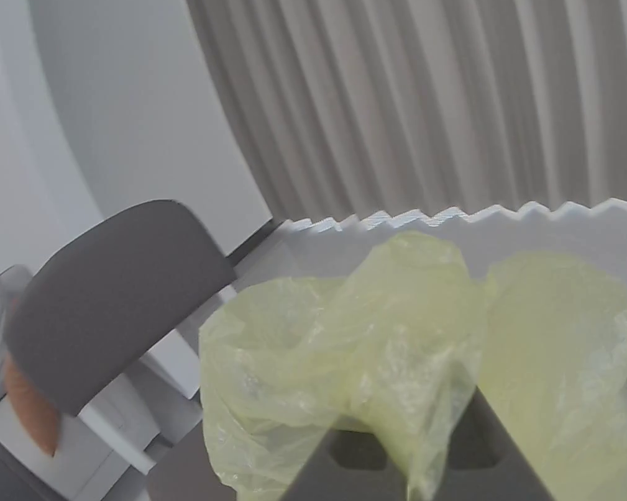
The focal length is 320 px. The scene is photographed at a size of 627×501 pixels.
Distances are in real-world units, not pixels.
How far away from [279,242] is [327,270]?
647mm

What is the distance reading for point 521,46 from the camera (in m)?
0.873

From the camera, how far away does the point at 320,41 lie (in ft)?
4.625

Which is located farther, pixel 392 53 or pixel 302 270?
pixel 302 270

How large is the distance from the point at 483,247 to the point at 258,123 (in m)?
1.516

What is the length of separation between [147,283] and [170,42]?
186.1cm

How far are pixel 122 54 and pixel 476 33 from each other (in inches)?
72.27

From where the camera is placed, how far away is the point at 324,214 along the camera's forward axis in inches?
83.21

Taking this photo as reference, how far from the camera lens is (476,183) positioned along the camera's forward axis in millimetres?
1383

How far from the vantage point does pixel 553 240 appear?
1.091 m

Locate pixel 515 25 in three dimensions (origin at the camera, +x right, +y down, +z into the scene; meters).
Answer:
(0.722, -0.833, 0.840)

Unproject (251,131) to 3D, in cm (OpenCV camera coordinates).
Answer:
(-42.4, -74.5, 203.6)

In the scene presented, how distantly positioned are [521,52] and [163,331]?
1393 mm

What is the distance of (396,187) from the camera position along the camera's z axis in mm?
1681

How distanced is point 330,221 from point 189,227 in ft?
5.518

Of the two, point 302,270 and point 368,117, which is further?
point 302,270

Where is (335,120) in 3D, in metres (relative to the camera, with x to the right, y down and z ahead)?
(0.095, -0.679, 1.622)

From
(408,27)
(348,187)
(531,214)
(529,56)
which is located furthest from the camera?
(348,187)

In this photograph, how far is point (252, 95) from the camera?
1850 mm

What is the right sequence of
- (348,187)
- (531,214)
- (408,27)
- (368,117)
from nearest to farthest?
(408,27) → (531,214) → (368,117) → (348,187)

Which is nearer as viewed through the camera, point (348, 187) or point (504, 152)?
point (504, 152)

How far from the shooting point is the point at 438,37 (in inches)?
41.92

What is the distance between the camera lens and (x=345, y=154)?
171.3 centimetres
